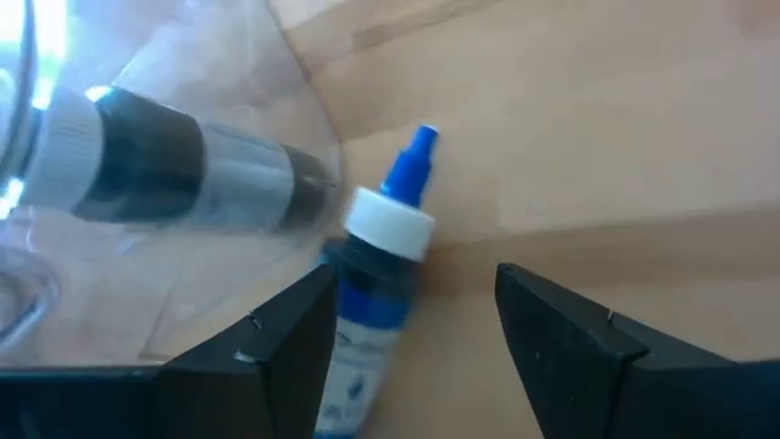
**Question:** Pick the dark bottle near 183,171 as your reference: is the blue food coloring bottle near 371,287 to the left or to the right in the frame?
**Answer:** Right.

**Question:** In the photo, which way is toward the dark bottle near 183,171 for the gripper, vertically speaking?
**Answer:** Up.

**Question:** In the photo, compared with the blue food coloring bottle near 371,287, is the dark bottle near 183,171 down or up?
**Answer:** Up.

